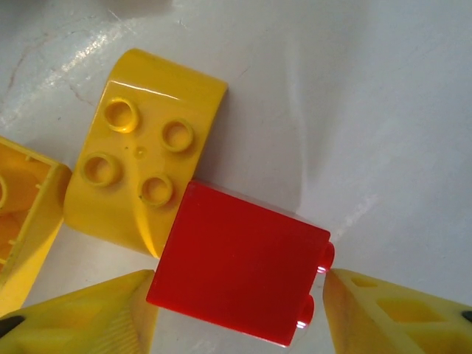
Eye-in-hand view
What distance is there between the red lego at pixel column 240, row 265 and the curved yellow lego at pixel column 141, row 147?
4.1 centimetres

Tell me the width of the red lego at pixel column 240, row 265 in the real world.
3.7 centimetres

